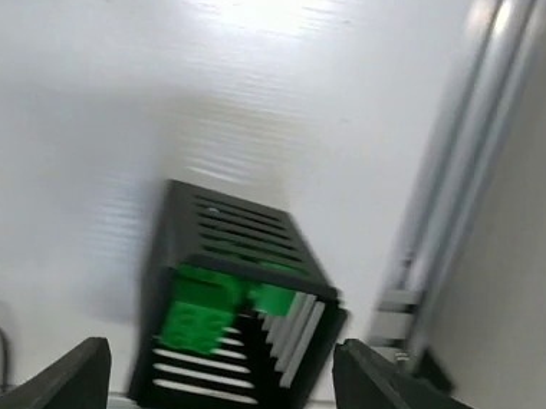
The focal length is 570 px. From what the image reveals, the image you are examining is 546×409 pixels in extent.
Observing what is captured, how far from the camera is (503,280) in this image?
14.56 inches

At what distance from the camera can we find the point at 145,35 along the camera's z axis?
11.41 inches

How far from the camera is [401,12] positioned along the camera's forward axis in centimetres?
31.1

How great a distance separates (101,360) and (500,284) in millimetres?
305

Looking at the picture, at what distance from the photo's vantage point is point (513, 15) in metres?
0.336

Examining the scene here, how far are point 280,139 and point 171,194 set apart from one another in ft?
0.226

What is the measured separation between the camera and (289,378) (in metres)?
0.274

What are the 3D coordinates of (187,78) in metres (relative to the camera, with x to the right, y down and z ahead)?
(-0.045, -0.065, 0.301)

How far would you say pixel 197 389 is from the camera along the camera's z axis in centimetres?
26.9

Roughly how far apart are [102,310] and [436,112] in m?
0.229

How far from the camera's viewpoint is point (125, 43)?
0.949ft

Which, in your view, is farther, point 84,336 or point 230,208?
point 84,336

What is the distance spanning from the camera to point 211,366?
293mm

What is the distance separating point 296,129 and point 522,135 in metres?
0.147

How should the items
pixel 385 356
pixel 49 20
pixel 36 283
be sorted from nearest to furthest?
pixel 49 20
pixel 36 283
pixel 385 356

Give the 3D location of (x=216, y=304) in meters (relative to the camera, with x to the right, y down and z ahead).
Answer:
(-0.030, 0.052, 0.290)

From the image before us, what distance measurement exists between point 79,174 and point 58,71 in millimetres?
55

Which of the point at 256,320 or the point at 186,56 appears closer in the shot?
the point at 186,56

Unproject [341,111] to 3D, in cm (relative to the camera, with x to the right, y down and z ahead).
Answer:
(3.7, -5.1, 32.4)

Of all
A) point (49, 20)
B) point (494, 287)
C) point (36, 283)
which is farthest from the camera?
point (494, 287)

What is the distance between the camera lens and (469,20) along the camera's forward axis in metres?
0.325

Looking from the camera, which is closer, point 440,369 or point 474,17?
point 474,17

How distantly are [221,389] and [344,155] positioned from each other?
0.149 m
